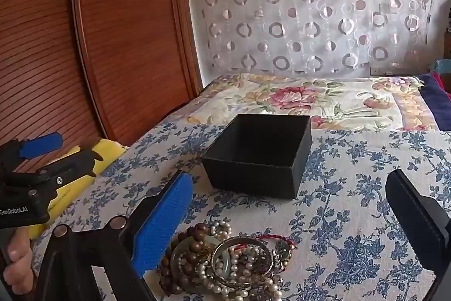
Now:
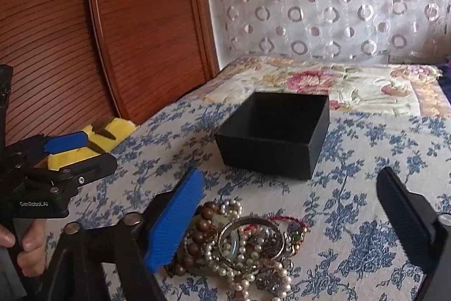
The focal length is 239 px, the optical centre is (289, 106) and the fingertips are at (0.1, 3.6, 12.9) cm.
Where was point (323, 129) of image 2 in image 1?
[305, 150]
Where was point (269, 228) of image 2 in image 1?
[258, 247]
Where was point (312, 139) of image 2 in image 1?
[295, 161]
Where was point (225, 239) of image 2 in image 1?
[217, 259]
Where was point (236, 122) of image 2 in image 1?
[221, 146]
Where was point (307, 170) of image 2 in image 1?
[291, 190]
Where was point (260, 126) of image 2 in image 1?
[245, 150]
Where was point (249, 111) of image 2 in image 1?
[233, 135]
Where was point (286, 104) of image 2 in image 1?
[269, 126]
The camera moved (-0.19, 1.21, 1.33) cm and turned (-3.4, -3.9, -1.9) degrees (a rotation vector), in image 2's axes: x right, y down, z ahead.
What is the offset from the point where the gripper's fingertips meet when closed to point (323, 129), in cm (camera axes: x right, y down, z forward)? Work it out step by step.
Match in image 1: (305, 150)
Lens distortion: small
Without the rotation = (305, 150) rotated by (3.4, 3.9, 1.9) degrees = (320, 136)
Parallax in y = 136 - 129 = 7 px, too small to triangulate
Estimated depth ≈ 33.2 cm
Right of the camera = (x - centre x) * depth / focal length = (323 - 289) * 33.2 / 239 = 4.7 cm
Down from the camera = (y - centre y) * depth / focal length = (129 - 106) * 33.2 / 239 = 3.2 cm
From the fingertips = (right, down, depth) - fingertips = (4.7, 3.2, 33.2) - (0.1, 3.6, 12.9) = (4.6, -0.4, 20.3) cm
If I closed now, would that point be between the fingertips? no
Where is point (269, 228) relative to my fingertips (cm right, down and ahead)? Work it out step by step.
Match in image 1: (258, 247)
Lens distortion: too large to triangulate
Estimated depth ≈ 21.7 cm
Right of the camera ≈ -2.0 cm
Down from the camera ≈ 12.2 cm
From the fingertips = (right, down, depth) - fingertips = (-2.0, 12.2, 21.7) - (0.1, 3.6, 12.9) = (-2.1, 8.6, 8.8) cm
If I closed now, would that point be between the fingertips? no
